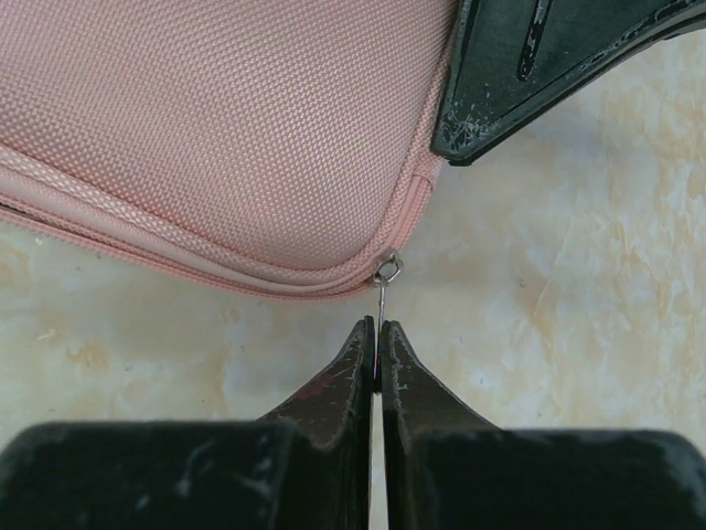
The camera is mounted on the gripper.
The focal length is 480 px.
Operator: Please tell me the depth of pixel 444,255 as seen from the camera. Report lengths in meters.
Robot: The depth is 0.268 m.
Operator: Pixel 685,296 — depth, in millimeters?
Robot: Pixel 685,296 sits about 357 mm away.
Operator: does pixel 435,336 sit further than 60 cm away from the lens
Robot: no
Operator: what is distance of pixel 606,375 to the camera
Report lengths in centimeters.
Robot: 32.2 cm from the camera.
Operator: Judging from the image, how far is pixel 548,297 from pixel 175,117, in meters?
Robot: About 0.251 m apart.
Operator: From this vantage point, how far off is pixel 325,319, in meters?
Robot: Pixel 325,319 sits about 0.241 m away.
